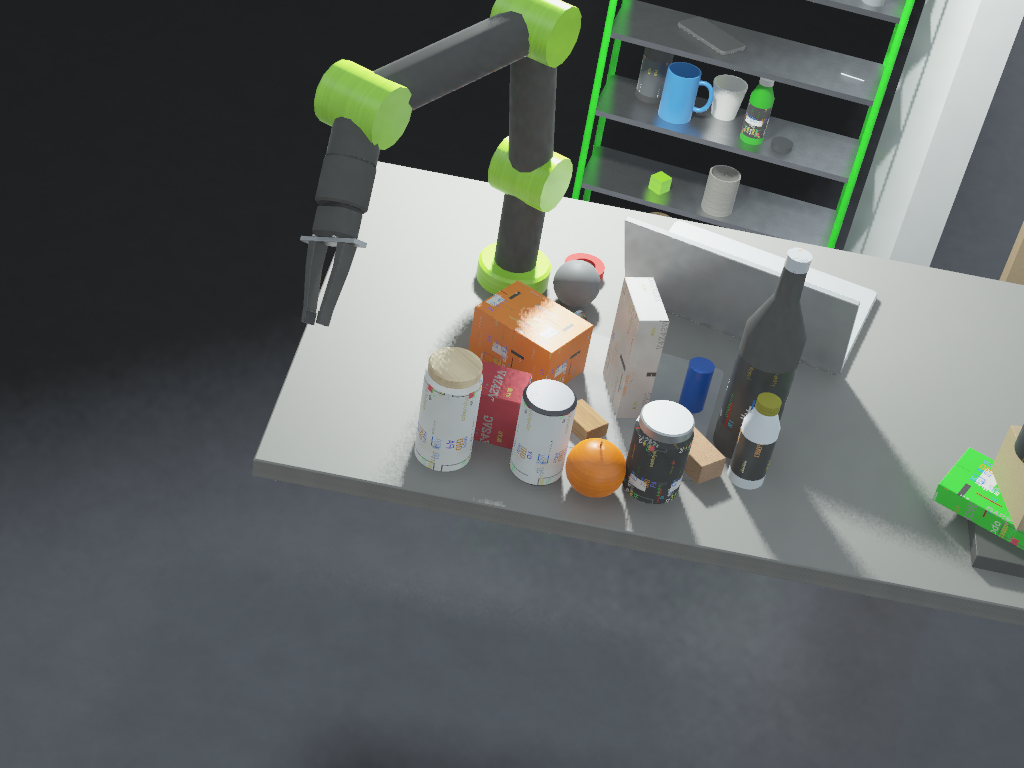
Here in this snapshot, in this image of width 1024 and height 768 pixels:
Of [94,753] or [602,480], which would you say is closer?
[602,480]

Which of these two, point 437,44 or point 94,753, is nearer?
point 437,44

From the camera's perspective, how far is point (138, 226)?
3.492 m

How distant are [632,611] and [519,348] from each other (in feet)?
2.963

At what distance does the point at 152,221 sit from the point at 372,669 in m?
1.336

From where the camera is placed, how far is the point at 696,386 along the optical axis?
6.782 feet

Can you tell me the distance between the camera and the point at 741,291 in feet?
6.948

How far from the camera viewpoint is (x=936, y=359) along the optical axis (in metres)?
2.265

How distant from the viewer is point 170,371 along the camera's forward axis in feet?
10.292

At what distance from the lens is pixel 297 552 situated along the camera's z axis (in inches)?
110.73

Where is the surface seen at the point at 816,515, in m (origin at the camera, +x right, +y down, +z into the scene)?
(0.379, 0.164, 1.977)

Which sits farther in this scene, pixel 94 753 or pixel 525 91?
pixel 94 753

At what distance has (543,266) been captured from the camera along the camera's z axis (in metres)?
2.246

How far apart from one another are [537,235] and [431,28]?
2.337 meters

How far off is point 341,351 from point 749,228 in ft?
5.198

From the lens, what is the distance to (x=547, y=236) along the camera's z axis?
2.368 meters

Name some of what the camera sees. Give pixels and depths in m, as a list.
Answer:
- jar (448, 409): 1.873 m

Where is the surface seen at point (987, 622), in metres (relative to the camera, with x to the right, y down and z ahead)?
(0.874, 0.438, 2.916)
